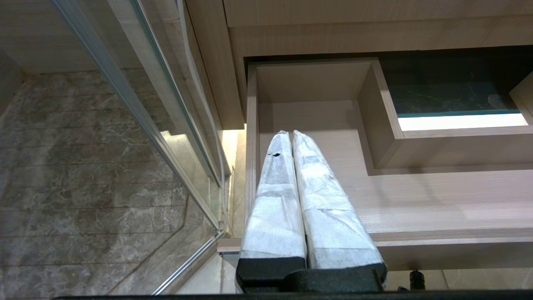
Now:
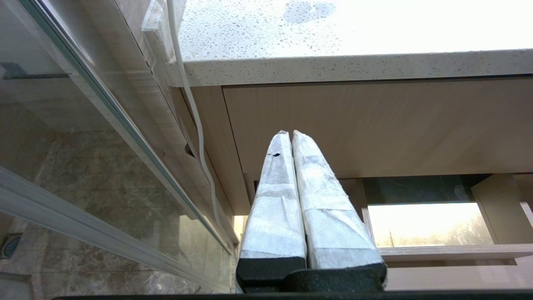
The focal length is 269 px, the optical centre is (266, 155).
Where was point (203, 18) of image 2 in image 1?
out of view
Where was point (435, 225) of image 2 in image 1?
hidden
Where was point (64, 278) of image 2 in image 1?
[24, 217]
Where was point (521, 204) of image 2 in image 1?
out of view
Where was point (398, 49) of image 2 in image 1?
out of view
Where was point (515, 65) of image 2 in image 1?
out of view
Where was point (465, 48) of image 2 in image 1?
out of view
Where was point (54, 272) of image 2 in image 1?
[13, 210]
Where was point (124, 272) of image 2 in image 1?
[95, 209]
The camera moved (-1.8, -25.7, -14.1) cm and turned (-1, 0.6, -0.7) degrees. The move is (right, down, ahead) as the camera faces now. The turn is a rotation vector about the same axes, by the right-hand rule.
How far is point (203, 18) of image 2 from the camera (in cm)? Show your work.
Same point in image 1: out of view, so can't triangulate
Depth: about 32.0 cm
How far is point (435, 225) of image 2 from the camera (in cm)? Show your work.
Same point in image 1: hidden, so can't triangulate
Depth: about 77.5 cm
